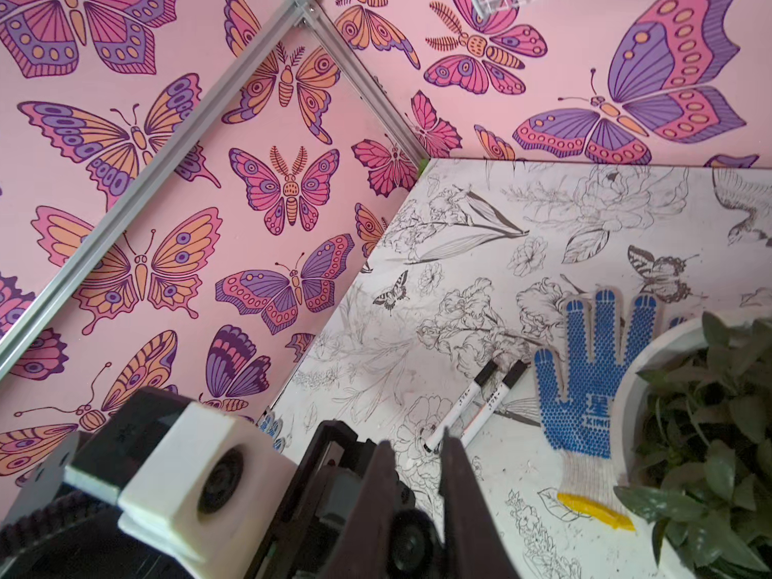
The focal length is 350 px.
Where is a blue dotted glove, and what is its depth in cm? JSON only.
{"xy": [583, 390], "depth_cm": 37.1}
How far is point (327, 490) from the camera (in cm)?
15.5
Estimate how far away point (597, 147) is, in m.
0.515
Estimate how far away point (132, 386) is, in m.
0.617
